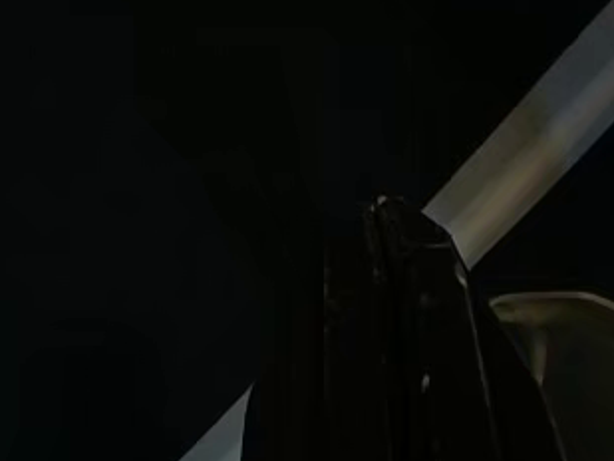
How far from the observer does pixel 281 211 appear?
2.383 ft

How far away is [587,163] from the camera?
747mm

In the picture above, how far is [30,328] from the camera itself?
28.68 inches

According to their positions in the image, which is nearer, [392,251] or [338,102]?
[392,251]

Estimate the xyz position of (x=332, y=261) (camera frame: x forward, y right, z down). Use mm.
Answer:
(92, 3, 3)

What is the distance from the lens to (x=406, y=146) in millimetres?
725

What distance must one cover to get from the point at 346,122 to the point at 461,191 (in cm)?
12.5

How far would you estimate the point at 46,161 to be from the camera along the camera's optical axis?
0.698 meters

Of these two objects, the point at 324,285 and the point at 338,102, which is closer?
the point at 324,285

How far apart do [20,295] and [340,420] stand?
2.283 feet

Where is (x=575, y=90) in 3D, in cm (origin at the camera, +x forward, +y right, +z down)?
(73.2, 24.9, -13.0)

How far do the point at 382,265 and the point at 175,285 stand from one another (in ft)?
2.149

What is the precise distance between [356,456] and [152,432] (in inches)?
28.37

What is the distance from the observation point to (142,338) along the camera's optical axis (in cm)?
74.0

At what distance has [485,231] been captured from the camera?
74.2cm

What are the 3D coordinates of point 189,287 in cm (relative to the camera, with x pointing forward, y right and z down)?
(73.4, -10.6, 4.9)

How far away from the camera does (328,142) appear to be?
28.25 inches

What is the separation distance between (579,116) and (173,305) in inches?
16.16

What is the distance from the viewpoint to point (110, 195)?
71.0cm

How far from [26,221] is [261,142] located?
21.4 centimetres
